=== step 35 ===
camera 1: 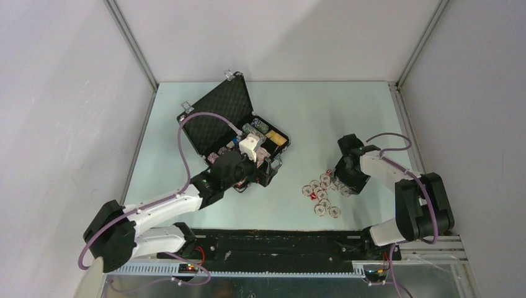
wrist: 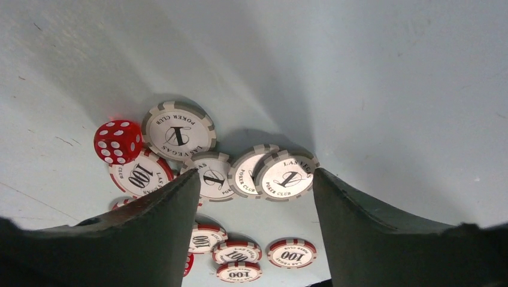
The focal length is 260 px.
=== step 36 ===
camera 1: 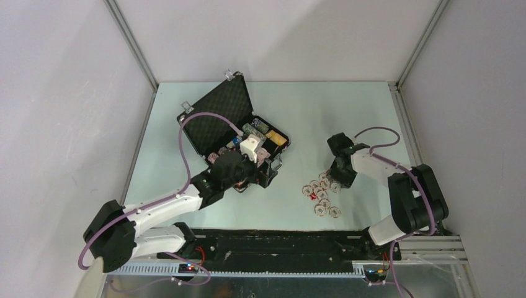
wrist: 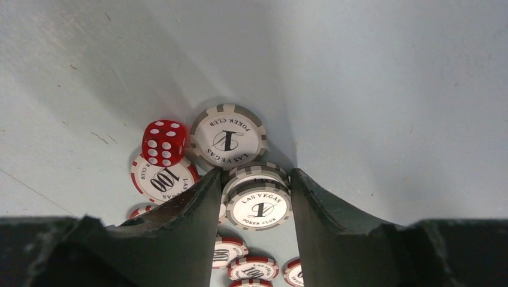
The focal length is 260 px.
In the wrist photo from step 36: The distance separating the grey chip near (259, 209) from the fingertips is 0.020 meters.
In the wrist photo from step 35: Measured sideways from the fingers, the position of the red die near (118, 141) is 0.067 meters left.
